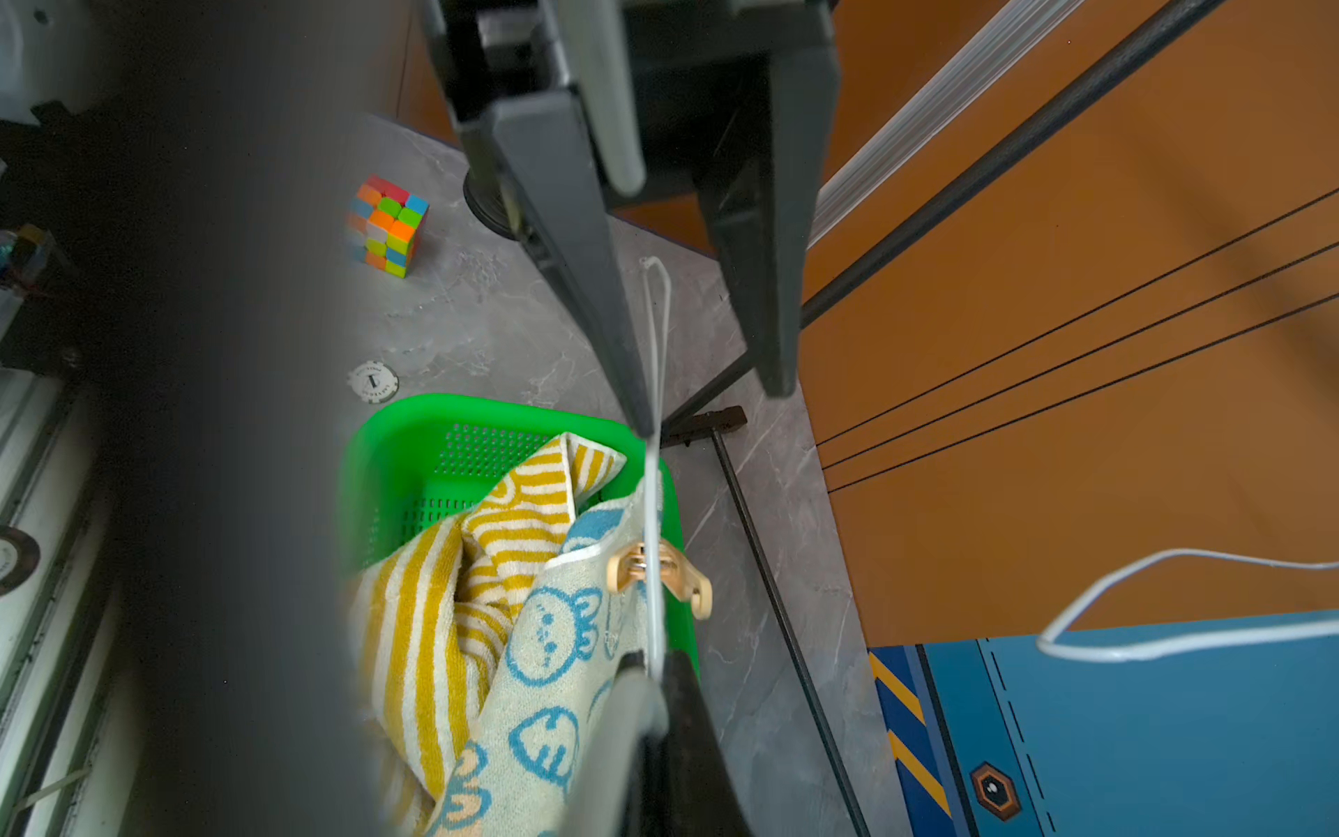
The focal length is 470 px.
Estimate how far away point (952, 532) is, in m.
0.57
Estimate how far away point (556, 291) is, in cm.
11.6
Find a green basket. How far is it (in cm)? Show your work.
Position in the image: (429, 455)
Opposite edges: (339, 496), (609, 421)
Span in the image = sqrt((609 - 339)**2 + (496 - 421)**2) = 280 px
Real span ~ 20.7 cm
Distance from the camera = focal length * real span / span in the image = 470 * 20.7 / 280 = 34.7 cm
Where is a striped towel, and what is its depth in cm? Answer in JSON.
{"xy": [434, 608], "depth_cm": 26.3}
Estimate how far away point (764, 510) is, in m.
0.63
